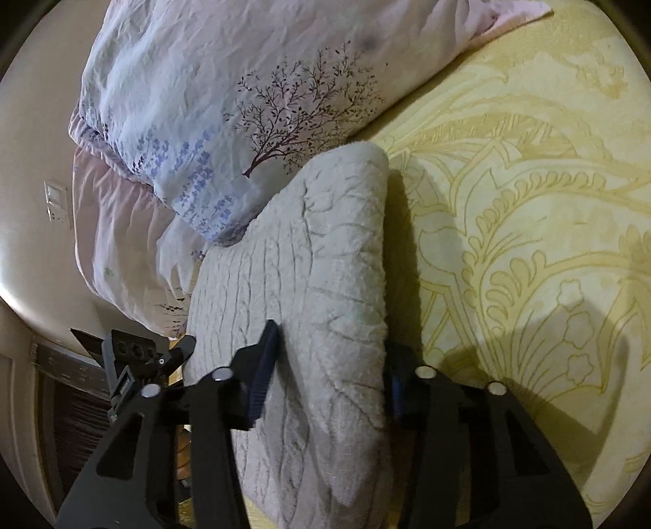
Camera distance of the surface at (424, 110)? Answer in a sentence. It's about 14.1 centimetres away.
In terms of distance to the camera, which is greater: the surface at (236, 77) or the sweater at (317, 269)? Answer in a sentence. The surface at (236, 77) is the more distant one.
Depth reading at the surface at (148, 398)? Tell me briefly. Around 6.0 centimetres.
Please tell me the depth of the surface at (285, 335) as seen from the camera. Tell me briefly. About 11.1 centimetres from the camera.
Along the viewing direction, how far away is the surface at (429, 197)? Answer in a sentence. The depth is 12.3 centimetres.
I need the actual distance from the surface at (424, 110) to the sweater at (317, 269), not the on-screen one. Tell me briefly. 13.7 centimetres
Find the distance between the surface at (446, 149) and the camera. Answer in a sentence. The camera is 12.1 centimetres from the surface at (446, 149).
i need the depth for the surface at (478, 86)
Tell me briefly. 10.7 centimetres from the camera.
